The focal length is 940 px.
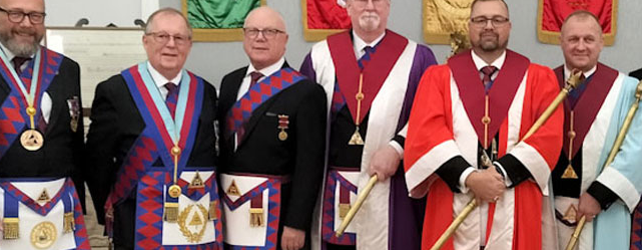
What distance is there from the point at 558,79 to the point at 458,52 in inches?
16.2

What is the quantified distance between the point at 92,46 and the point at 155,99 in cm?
217

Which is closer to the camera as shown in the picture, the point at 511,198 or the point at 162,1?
the point at 511,198

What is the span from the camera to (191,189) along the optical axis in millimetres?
3393

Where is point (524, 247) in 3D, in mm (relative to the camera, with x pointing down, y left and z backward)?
(424, -702, -3177)

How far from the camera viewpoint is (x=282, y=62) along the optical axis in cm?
362

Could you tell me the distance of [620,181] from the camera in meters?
3.21

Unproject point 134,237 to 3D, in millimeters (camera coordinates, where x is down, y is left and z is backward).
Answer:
(394, 640, -3396)

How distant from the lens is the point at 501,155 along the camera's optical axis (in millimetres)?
3206

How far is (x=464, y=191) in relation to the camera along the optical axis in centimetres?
318

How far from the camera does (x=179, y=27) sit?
3.44 m

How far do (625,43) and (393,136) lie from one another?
251 cm

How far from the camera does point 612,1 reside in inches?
211

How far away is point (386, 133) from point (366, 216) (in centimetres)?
32

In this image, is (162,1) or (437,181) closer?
(437,181)

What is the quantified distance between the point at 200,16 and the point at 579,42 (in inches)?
111

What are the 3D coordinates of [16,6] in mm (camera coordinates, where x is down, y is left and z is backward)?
(-380, 971, -3244)

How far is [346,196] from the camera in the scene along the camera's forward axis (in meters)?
3.56

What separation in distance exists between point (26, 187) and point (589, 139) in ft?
6.31

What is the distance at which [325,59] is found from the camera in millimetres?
3711
